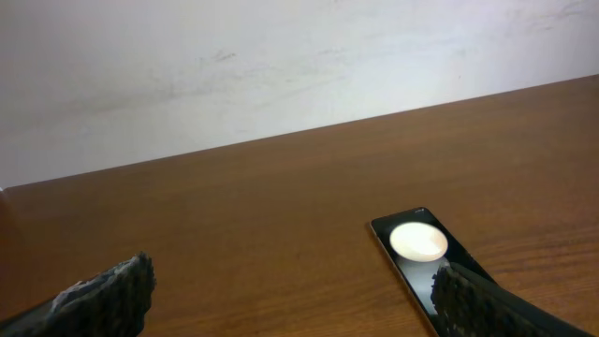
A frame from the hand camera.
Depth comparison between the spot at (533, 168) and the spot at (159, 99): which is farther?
the spot at (159, 99)
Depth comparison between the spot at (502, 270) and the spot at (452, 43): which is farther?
the spot at (452, 43)
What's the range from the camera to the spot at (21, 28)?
49 centimeters
